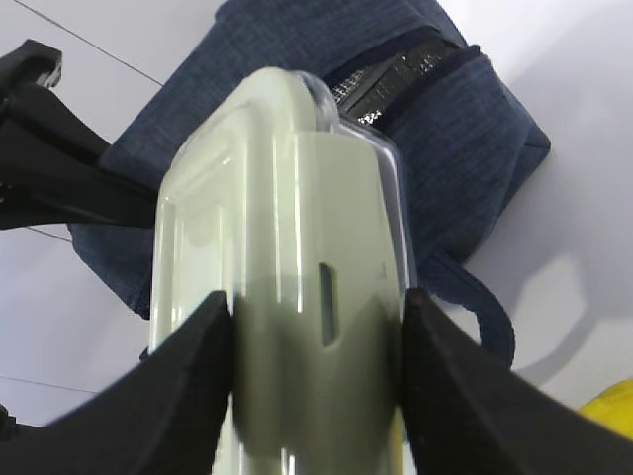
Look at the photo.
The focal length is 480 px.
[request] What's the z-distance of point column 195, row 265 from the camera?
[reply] 6.2 inches
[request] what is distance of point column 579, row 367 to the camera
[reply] 10.3 inches
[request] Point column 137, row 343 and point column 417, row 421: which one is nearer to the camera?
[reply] Point column 417, row 421
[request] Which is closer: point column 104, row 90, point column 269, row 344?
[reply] Point column 269, row 344
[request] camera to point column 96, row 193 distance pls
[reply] 8.5 inches
